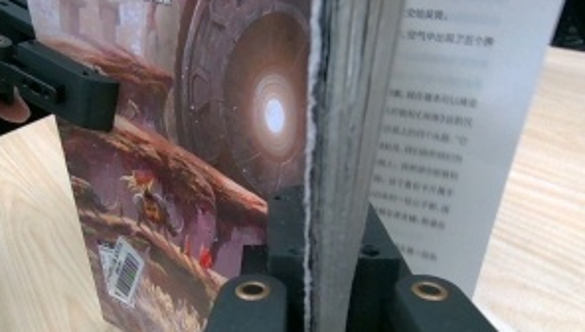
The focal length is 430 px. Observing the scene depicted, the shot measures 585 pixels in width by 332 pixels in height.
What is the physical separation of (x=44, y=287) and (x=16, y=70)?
0.586 ft

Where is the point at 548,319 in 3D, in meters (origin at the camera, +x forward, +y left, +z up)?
(0.222, -0.132, -0.080)

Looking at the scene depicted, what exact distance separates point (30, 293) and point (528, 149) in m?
0.378

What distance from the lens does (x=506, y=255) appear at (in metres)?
0.259

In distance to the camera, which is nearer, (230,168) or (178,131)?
(230,168)

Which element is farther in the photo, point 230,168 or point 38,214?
point 38,214

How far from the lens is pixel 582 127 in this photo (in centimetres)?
36.0

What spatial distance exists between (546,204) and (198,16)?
0.273 metres

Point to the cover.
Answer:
(194, 135)

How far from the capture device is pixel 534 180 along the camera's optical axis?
0.312m

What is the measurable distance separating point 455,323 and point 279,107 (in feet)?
0.194

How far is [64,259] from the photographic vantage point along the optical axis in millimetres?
297

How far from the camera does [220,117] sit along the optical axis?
0.403 feet

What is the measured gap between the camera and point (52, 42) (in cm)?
17.2

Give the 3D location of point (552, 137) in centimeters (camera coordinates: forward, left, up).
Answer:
(35.2, -20.7, 2.2)

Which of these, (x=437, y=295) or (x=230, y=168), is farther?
(x=230, y=168)

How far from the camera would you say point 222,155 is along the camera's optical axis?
0.131 meters

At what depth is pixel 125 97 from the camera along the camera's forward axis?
0.162m
